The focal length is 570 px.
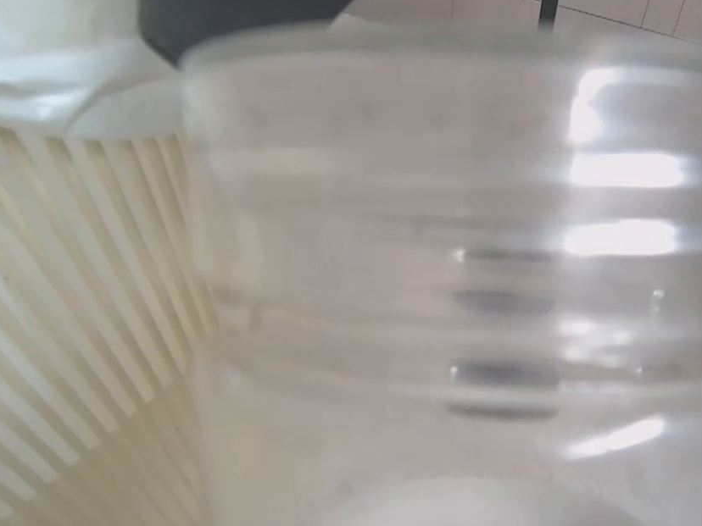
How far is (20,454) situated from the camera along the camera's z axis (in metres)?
0.157

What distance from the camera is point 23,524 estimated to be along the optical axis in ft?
0.549

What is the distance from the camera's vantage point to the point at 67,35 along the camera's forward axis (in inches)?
4.60

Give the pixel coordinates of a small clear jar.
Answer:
(492, 318)

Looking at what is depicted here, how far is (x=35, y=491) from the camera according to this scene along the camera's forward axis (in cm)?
16.5

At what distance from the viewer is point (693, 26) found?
58.9cm

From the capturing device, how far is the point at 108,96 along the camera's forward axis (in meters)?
0.127
